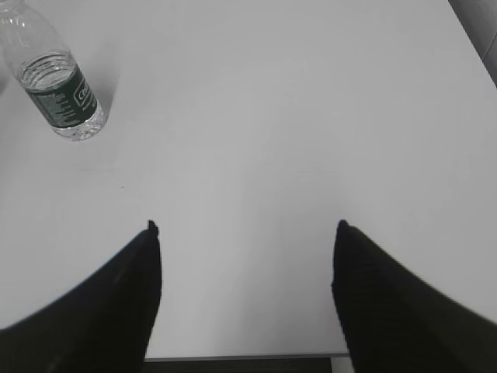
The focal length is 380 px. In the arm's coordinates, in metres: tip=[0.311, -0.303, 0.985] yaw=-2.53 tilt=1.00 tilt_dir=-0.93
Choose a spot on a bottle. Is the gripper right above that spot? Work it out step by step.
Bottle: pixel (54, 82)
Where the gripper would land: (257, 354)
Error right in the picture ≈ -0.197 m
Error up in the picture ≈ 0.247 m
Picture right, in the arm's axes = (cos(yaw), sin(yaw)) = (cos(-2.53), sin(-2.53)) = (-0.819, -0.574)
Picture up, in the arm's axes = (-sin(yaw), cos(yaw)) = (0.574, -0.819)
Move = error right * picture right + error up * picture up = -0.197 * (-0.819, -0.574) + 0.247 * (0.574, -0.819) = (0.303, -0.089) m
Target = tip + move = (0.311, -0.303) + (0.303, -0.089) = (0.614, -0.392) m
Distance to move = sqrt(0.303^2 + (-0.089)^2) = 0.316 m
Lined up (within 0.02 m)? 0.316 >= 0.02, so no
